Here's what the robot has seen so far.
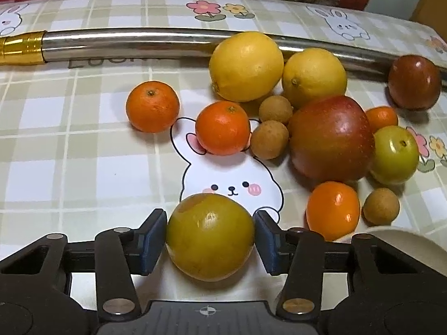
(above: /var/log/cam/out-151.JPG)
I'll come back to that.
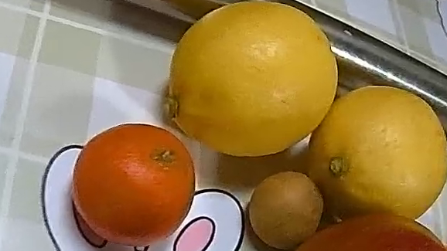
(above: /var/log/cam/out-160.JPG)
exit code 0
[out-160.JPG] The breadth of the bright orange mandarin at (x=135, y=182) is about 37 mm.
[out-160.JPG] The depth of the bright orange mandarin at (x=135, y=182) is 168 mm.
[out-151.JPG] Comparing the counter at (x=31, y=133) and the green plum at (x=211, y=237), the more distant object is the counter.
